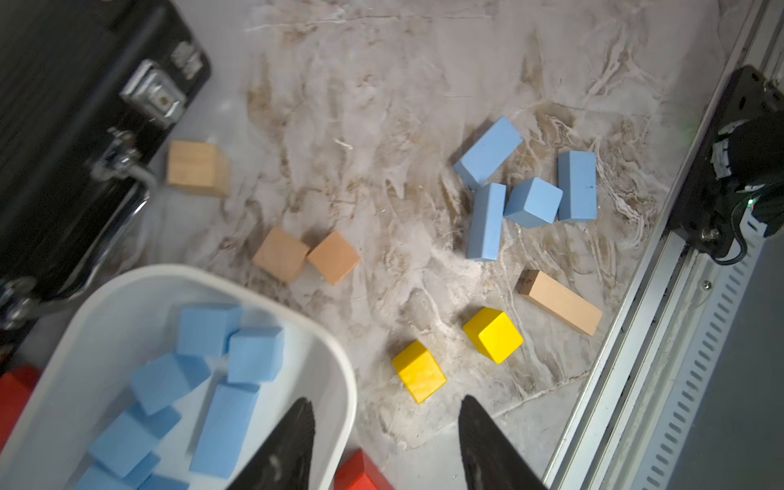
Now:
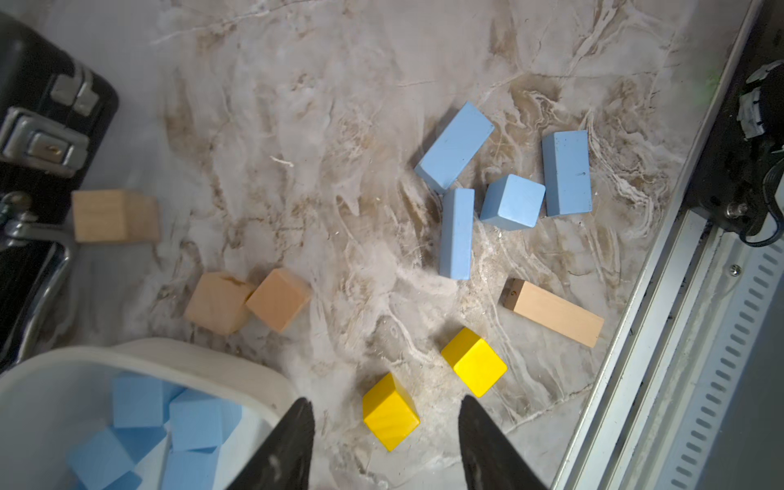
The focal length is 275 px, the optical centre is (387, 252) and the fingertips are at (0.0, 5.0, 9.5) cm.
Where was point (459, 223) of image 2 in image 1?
[492, 212]
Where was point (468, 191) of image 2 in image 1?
[501, 186]
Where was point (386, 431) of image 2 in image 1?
[415, 387]
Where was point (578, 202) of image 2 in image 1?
[586, 210]
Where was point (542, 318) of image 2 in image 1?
[551, 304]
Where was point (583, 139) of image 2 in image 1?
[593, 158]
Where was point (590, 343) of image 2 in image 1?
[590, 332]
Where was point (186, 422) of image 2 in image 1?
[243, 356]
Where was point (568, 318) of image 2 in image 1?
[573, 307]
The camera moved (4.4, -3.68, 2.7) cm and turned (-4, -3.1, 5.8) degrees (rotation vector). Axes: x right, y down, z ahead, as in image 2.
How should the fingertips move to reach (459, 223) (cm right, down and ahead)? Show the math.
In image 1: (492, 212)
Lens distortion: small
Without the rotation = (492, 212) rotated by (4, 3.1, -5.8) degrees = (505, 179)
Shift in x = 505 − 459 = 46 px
Pixels from centre = 505 − 387 = 118 px
Depth = (focal length × move right − pixels from centre × move ahead) / shift = (275 × 4.4 − 118 × 2.7) / 46 = (1210 − 318.6) / 46 = 891.4 / 46 = 19.4 cm
Right of the camera = (x − centre x) × depth / focal length = (459 − 387) × 19.4 / 275 = 5.1 cm
Down from the camera = (y − centre y) × depth / focal length = (223 − 252) × 19.4 / 275 = -2.0 cm
From the fingertips = (right, down, depth) − fingertips = (5.1, -2.0, 19.4) − (0.0, 5.0, 9.5) = (5.1, -7.0, 9.9) cm
Would closing now pinch that exact spot? no
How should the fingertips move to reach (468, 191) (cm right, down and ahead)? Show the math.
In image 1: (501, 186)
Lens distortion: small
Without the rotation = (501, 186) rotated by (4, 3.1, -5.8) degrees = (513, 151)
Shift in x = 513 − 468 = 45 px
Pixels from centre = 513 − 387 = 126 px
Depth = (focal length × move right − pixels from centre × move ahead) / shift = (275 × 4.4 − 126 × 2.7) / 45 = (1210 − 340.2) / 45 = 869.8 / 45 = 19.3 cm
Right of the camera ≈ 5.7 cm
Down from the camera ≈ -4.0 cm
From the fingertips = (right, down, depth) − fingertips = (5.7, -4.0, 19.3) − (0.0, 5.0, 9.5) = (5.7, -9.0, 9.8) cm
Would closing now pinch that exact spot? no
